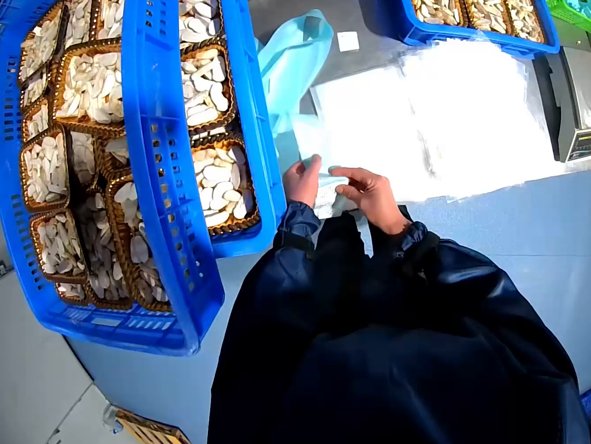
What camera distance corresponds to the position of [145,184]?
8.01 inches

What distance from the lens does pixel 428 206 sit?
1.258 m

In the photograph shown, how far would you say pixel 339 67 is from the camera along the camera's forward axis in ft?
1.617

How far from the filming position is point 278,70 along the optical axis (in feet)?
1.628

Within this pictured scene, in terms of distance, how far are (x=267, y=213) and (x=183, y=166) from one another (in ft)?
0.365

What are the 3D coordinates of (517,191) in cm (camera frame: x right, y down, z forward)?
(116.8, -16.0, 108.0)

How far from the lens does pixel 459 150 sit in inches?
18.65

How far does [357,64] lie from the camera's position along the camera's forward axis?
48.5 centimetres

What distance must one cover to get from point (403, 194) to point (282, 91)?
32.1cm

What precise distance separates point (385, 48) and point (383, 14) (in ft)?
0.277

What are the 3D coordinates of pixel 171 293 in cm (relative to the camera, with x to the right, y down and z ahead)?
(-11.6, 6.7, 22.9)

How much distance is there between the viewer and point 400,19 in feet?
1.405

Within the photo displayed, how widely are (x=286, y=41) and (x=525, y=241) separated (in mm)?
1678

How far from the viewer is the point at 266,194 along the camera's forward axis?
30.0 cm

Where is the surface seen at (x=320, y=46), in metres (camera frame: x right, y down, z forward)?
(0.046, -0.352, 0.464)

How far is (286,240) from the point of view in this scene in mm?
397

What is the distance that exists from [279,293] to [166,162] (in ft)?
0.678

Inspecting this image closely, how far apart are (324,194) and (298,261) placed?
0.484 ft
